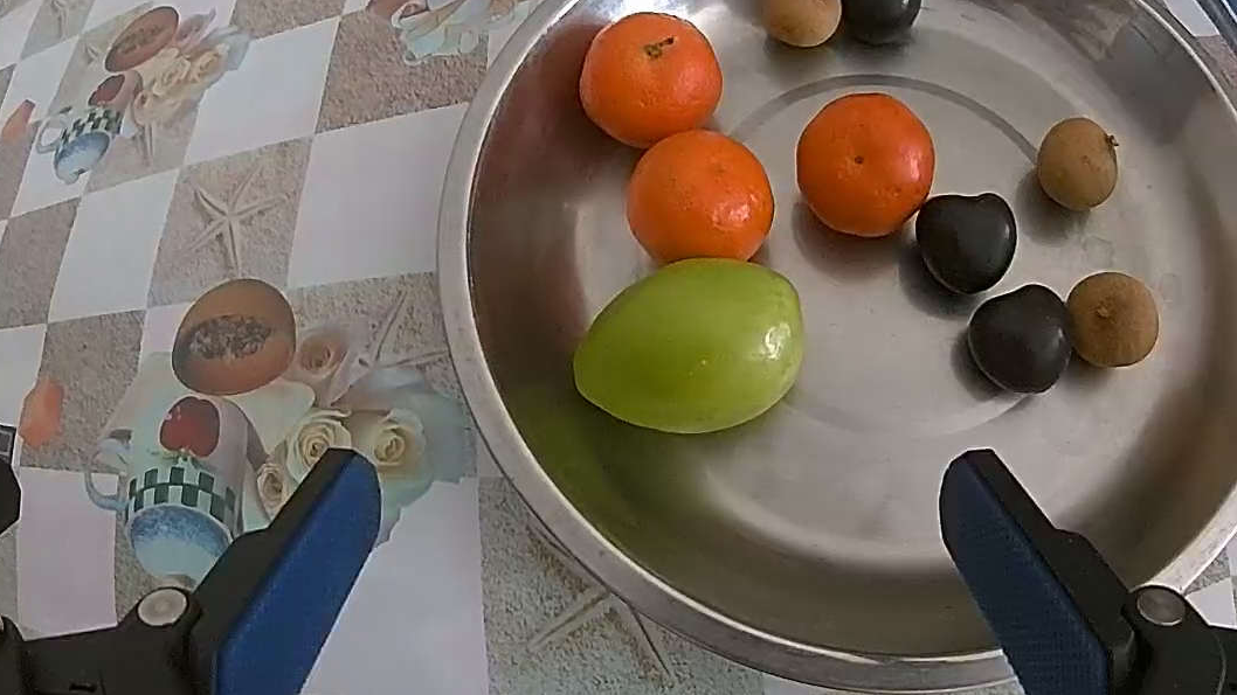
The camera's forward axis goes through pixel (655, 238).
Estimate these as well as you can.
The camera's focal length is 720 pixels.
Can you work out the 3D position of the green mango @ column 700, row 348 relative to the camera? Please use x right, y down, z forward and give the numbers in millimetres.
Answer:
(10, 19, 151)
